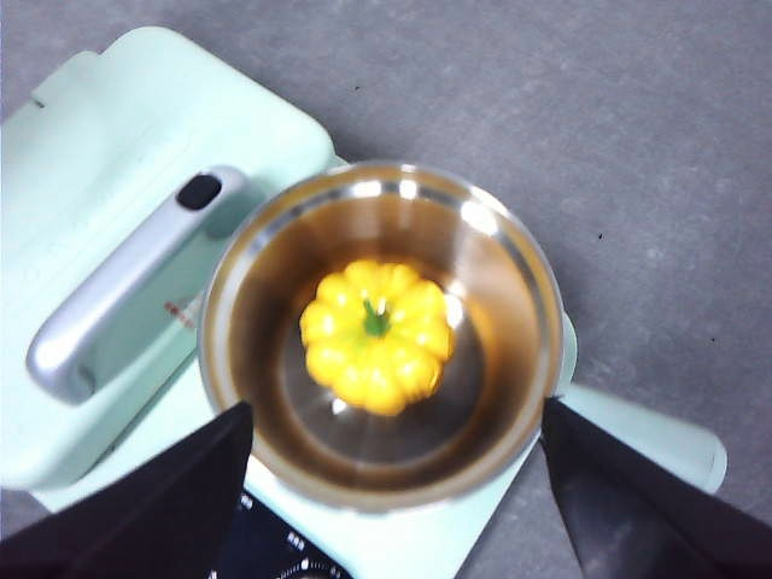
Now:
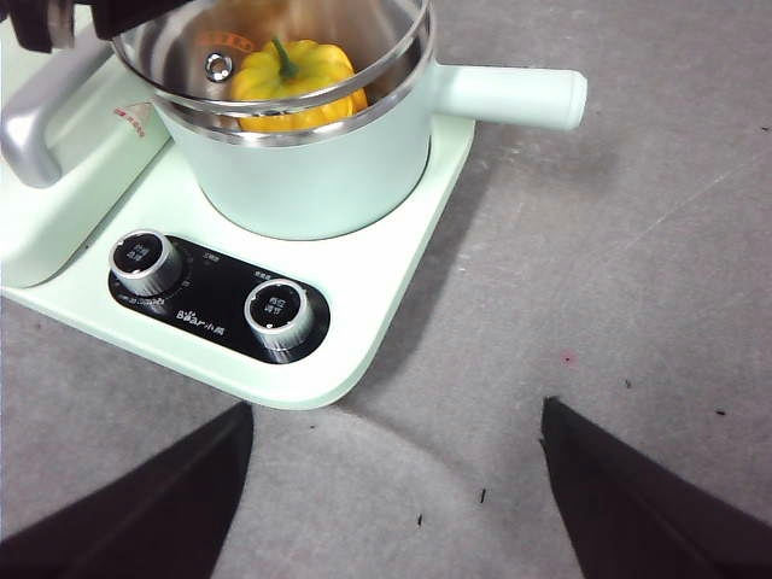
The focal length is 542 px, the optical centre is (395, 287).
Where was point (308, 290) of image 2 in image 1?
[342, 574]
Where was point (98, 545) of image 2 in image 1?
on the gripper
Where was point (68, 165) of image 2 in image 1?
[104, 379]
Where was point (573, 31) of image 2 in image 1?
[712, 209]
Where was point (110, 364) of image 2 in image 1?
hidden
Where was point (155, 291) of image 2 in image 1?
hidden
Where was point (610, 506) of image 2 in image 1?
on the gripper
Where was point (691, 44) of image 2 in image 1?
out of view
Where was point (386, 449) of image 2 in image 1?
out of view
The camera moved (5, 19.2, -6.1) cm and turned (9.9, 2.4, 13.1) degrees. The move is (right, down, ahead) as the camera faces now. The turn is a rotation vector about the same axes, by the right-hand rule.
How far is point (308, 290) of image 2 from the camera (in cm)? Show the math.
Same point in image 1: (342, 574)
Lens distortion: small
With the camera's turn undone = (342, 574) rotated by (-9.9, -2.4, -13.1) degrees = (398, 716)
Shift in y = 716 - 290 = 426 px
Pixels from centre = 716 - 287 = 429 px
Depth = (focal length * move down - pixels from centre * move ahead) / shift = (542 * 19.2 - 429 * (-6.1)) / 426 = (10406.4 - (-2616.9)) / 426 = 13023.3 / 426 = 30.6 cm
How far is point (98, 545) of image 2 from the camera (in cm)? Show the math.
Same point in image 1: it moves with the camera, so can't triangulate
Depth ~ 7.1 cm
